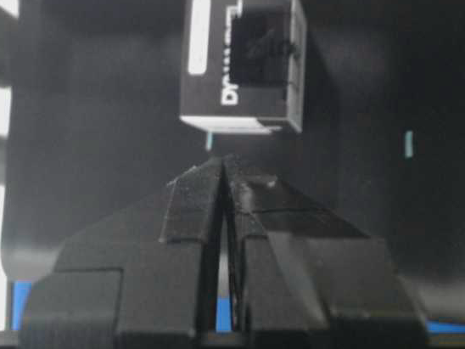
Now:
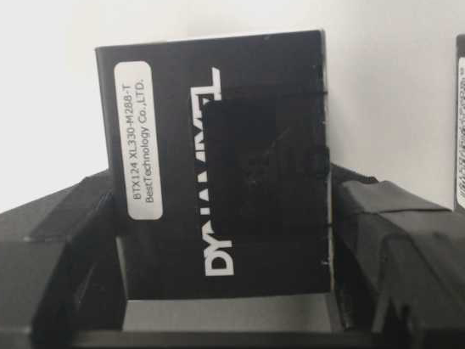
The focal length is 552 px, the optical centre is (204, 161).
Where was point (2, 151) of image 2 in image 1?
out of view
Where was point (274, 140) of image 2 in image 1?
moved
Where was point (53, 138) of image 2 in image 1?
out of view
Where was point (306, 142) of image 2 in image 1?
moved
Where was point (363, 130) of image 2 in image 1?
out of view
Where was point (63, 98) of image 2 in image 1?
out of view
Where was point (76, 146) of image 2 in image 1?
out of view
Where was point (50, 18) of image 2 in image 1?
out of view
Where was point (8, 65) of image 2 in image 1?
out of view
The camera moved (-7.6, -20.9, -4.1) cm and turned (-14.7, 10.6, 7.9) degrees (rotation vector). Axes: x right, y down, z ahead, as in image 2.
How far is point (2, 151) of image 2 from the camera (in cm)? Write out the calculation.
In image 1: out of view, so can't triangulate
Depth by eye ≈ 19.1 cm
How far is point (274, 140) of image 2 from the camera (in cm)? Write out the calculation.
In image 1: it moved, so can't triangulate
Depth by eye ≈ 11.6 cm
